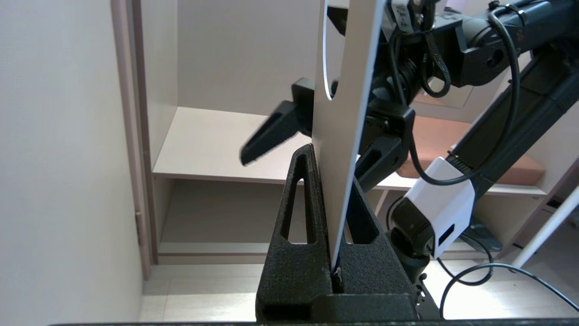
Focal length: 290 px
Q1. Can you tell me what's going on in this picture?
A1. A black gripper with a flat, pale panel rising from it is in the foreground, with a black robotic arm and some cables on the right and pale built-in shelving behind.

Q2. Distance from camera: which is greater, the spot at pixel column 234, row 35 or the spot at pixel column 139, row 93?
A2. The spot at pixel column 234, row 35

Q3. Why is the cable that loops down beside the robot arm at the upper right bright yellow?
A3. It isn't yellow; it's black.

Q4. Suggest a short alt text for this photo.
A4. Robot arm and gripper near pale shelves

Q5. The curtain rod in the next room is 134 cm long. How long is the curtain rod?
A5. 134 cm

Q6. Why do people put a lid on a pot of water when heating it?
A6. A lid keeps the heat in, so the water boils sooner.

